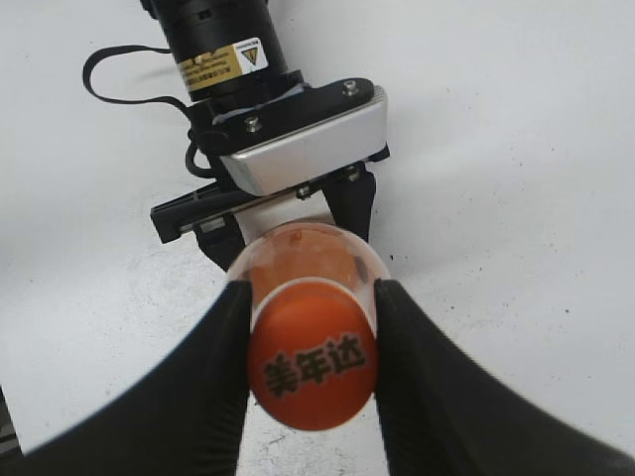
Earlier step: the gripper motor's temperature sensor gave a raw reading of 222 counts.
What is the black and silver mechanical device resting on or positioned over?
A white surface
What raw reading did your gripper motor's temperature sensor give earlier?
222 counts
If you measured straight from pixel (105,109) to the point located at (313,365) with a ruler, what would you get in cm? Roughly is fine. Say it as you would aloud.
thirty-one centimetres
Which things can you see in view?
A black and silver mechanical device with a cable, a shiny orange rounded object with white characters, two dark gripper fingers and a white surface.
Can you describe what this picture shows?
Two dark gripper fingers reach in from the bottom around an orange rounded object with white Chinese characters, with a black and silver mechanical device beyond it over a white surface.
